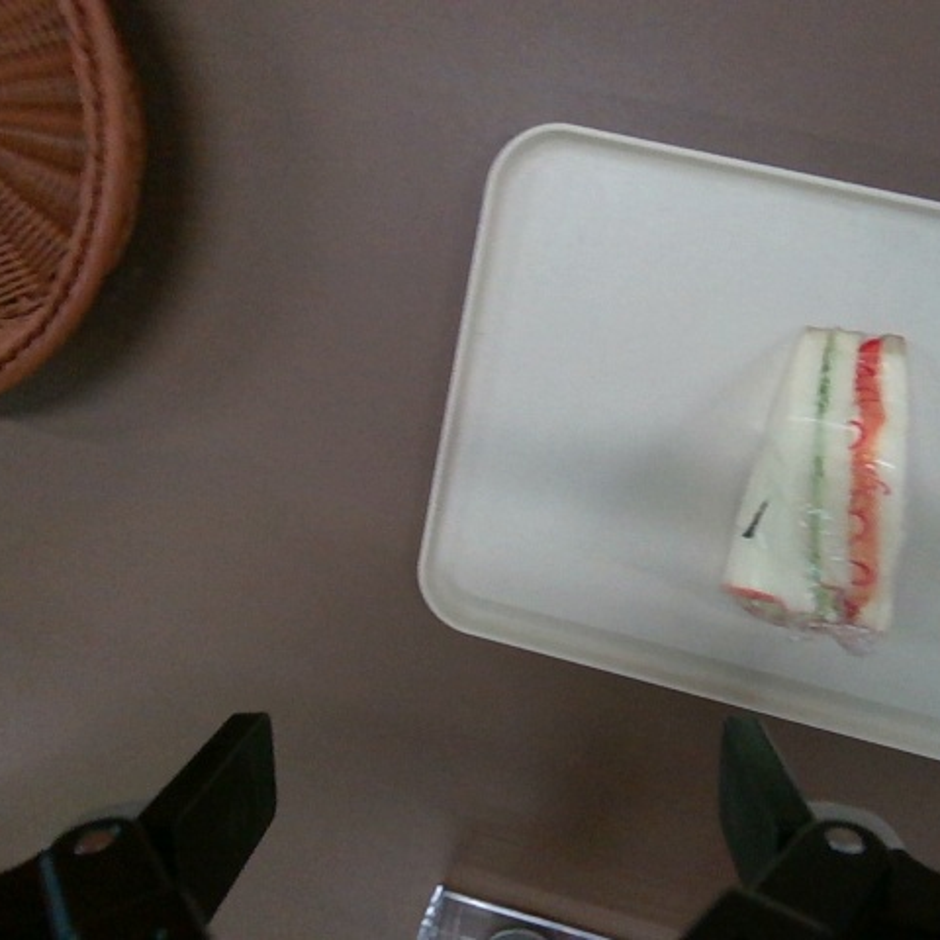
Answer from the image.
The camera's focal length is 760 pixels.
(1) Please tell me how far I should go up or down in the gripper's frame to center on the basket at (18, 188). Measure in cm. Roughly is fine. Positive means up.
Solution: +16
(2) how much do we shift the wrist sideways to center the fingers on the basket at (18, 188)
Measure in cm. Roughly is fine. Positive means right.
Solution: -27
(3) What forward distance along the gripper's axis separates the fingertips from the basket at (18, 188) in cm? Roughly is fine.
Solution: 26
